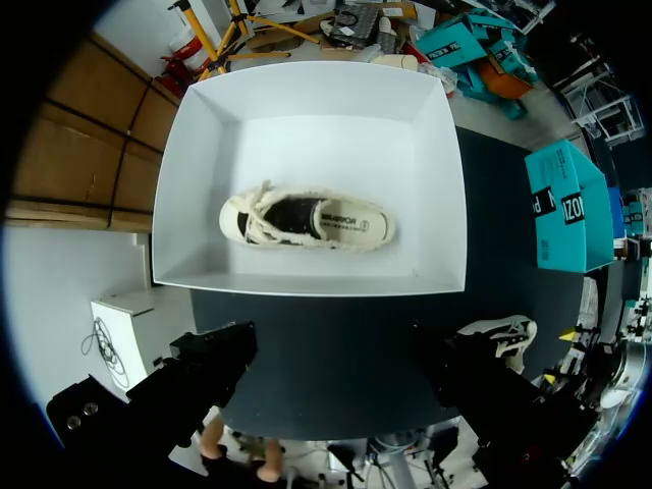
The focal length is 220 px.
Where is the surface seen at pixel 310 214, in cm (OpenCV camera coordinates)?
(-3.2, -4.7, 26.1)

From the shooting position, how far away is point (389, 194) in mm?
343

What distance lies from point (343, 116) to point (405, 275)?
30.7 centimetres

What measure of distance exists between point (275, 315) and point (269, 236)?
0.152m

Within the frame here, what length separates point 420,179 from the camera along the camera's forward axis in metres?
0.328

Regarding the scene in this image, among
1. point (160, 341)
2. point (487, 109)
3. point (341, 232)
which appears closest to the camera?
point (341, 232)

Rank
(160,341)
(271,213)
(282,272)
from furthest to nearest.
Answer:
(160,341) → (282,272) → (271,213)

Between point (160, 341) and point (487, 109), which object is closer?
point (160, 341)

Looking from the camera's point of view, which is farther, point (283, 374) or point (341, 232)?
point (283, 374)

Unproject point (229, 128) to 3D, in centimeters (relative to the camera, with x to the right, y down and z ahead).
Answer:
(-20.8, -24.3, 33.4)

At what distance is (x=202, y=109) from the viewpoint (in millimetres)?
244

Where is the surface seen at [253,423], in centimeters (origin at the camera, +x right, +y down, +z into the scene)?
(-18.7, 38.6, 34.4)

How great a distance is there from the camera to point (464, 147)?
0.347 metres

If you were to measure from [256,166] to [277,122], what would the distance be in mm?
96

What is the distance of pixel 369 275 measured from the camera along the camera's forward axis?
344 millimetres

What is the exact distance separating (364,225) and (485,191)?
0.920 feet

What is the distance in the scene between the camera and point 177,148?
0.216m

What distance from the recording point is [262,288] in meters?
0.222

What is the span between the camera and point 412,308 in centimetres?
34.8

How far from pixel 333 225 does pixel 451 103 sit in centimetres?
156.3

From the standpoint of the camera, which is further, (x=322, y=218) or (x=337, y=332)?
(x=337, y=332)

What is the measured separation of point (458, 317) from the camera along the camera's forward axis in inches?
13.84

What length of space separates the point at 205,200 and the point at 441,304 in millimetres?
461
